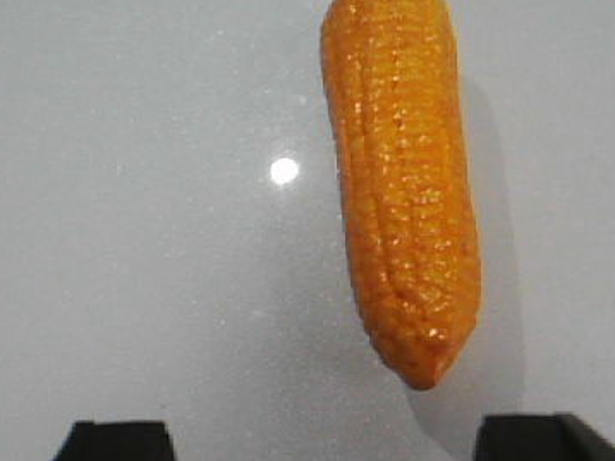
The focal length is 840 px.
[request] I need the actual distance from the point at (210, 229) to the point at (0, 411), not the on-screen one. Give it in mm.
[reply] About 95 millimeters apart.
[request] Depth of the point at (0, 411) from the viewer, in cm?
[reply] 29.0 centimeters from the camera.
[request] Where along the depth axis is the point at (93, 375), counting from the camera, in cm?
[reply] I'd say 28.8 centimeters.
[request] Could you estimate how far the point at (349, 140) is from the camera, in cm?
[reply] Around 25.9 centimeters.
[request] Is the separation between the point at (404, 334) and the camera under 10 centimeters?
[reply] No.
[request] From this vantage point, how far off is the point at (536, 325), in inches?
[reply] 10.2 inches, roughly.
